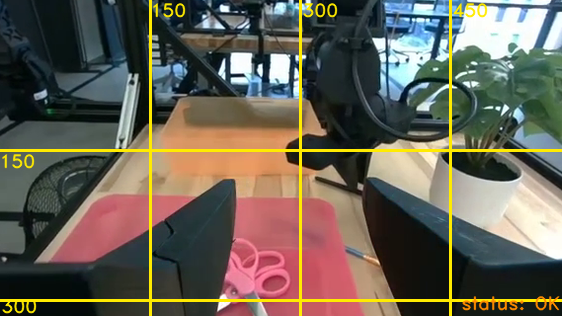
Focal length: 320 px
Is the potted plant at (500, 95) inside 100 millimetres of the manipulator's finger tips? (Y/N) N
